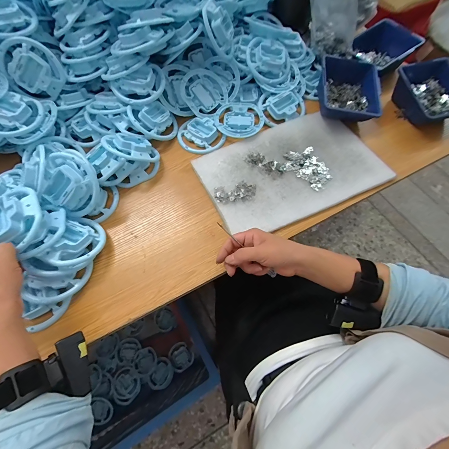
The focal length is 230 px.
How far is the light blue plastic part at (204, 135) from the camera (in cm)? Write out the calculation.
Endpoints: (177, 136), (226, 136)
Physical size ≈ 10.4 cm
Size in the image = 226 − 177 = 49 px
Distance from the camera = focal length × physical size / size in the image = 230 × 10.4 / 49 = 48.8 cm
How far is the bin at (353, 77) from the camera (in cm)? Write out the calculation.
Endpoints: (349, 59), (349, 121)
Physical size ≈ 13.5 cm
Size in the image = 121 − 59 = 62 px
Distance from the camera = focal length × physical size / size in the image = 230 × 13.5 / 62 = 50.1 cm
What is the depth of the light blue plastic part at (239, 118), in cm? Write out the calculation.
Endpoints: (213, 120), (264, 120)
Physical size ≈ 11.0 cm
Size in the image = 264 − 213 = 51 px
Distance from the camera = focal length × physical size / size in the image = 230 × 11.0 / 51 = 49.6 cm
